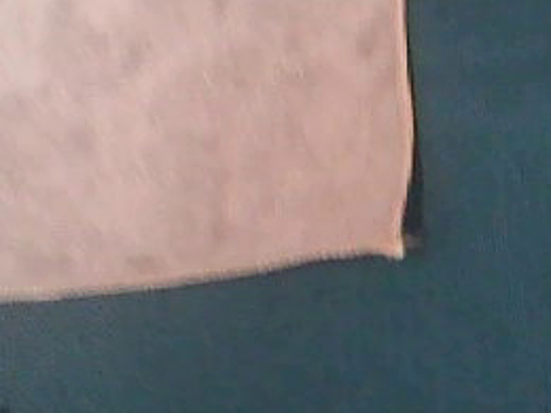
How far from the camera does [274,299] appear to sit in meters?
0.41

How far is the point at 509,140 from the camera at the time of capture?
391 mm

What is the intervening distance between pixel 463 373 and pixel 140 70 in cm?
18.4

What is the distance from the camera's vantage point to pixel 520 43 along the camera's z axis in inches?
15.71

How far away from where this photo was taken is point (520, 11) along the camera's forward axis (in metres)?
0.40

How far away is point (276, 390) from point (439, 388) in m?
0.06

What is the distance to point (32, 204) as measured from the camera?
44.9 centimetres

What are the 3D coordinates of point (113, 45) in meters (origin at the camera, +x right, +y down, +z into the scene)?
(-0.068, -0.068, 0.455)

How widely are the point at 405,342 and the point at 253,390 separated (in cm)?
6.1

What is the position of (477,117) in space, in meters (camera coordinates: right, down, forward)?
(0.077, -0.034, 0.397)

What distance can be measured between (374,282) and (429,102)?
0.07 m

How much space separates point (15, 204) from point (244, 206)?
0.10m

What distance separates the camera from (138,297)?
0.42 meters

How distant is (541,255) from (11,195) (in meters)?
0.22

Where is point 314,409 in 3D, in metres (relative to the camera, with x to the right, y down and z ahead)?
(0.014, 0.075, 0.389)

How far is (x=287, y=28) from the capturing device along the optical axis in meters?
0.43

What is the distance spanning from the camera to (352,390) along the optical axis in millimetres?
386

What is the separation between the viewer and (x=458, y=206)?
1.282 ft
